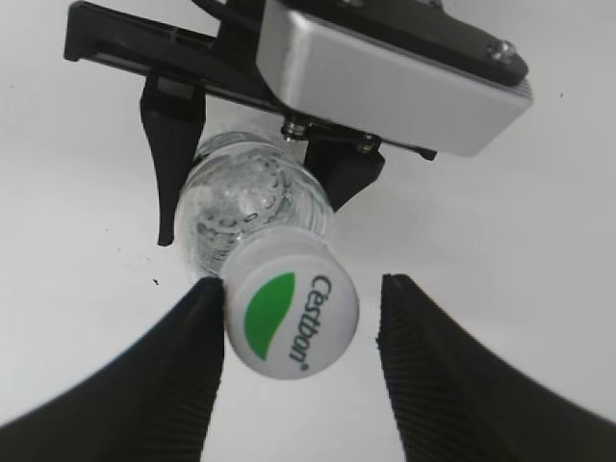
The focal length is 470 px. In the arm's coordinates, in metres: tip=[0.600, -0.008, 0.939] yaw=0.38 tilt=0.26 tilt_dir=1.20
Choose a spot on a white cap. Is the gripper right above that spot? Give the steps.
White cap: pixel (292, 306)
Where the gripper would land: (305, 312)
Gap right in the image: about -0.006 m
Gap up in the image: about 0.010 m
Image right, in the arm's axes = (cos(yaw), sin(yaw)) = (cos(0.38), sin(0.38)) = (0.929, 0.371)
Image up, in the arm's axes = (-sin(yaw), cos(yaw)) = (-0.371, 0.929)
Move = gap right * image right + gap up * image up = -0.006 * (0.929, 0.371) + 0.010 * (-0.371, 0.929) = (-0.009, 0.007) m
Goal = tip + move = (0.600, -0.008) + (-0.009, 0.007) = (0.591, -0.001) m
Distance to move = sqrt((-0.009)^2 + 0.007^2) = 0.011 m
Lined up (within 0.02 m)? 0.011 < 0.02, so yes
